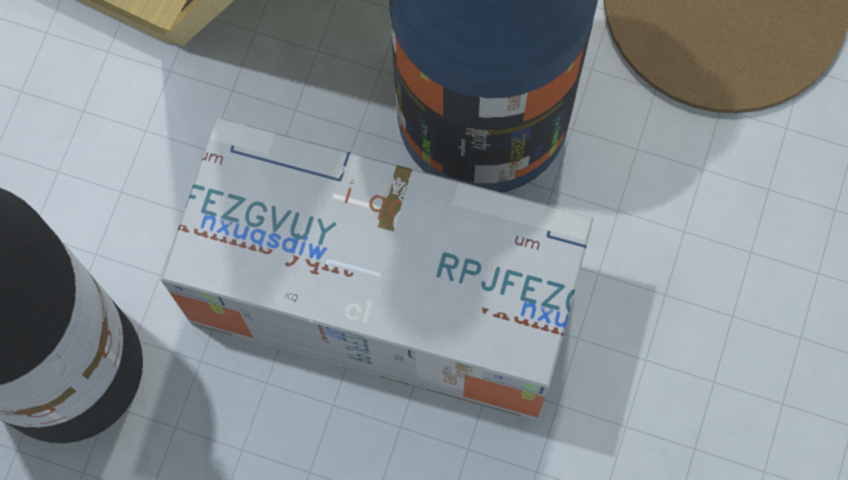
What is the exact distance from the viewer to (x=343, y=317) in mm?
530

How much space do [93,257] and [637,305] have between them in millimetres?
214

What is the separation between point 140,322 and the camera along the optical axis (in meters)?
0.60

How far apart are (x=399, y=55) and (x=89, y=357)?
146 mm

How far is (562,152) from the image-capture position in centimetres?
61.9

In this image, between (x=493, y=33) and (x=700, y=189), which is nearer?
(x=493, y=33)

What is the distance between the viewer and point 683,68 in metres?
0.62

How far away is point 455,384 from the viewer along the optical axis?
56.5 cm

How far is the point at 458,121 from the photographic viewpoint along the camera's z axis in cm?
53.9

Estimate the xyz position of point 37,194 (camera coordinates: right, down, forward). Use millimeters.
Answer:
(-154, -18, 616)

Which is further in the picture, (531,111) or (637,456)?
(637,456)

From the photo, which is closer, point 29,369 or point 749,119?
point 29,369

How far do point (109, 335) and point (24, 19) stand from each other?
169 millimetres

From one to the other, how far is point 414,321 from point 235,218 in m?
0.07

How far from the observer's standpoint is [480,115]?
529mm

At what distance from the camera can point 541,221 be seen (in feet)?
1.77

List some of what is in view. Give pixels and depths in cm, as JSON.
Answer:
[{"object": "box", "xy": [377, 267], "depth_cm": 53.5}]

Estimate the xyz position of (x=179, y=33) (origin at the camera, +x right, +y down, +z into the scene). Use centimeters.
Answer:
(-9.7, -8.2, 61.1)
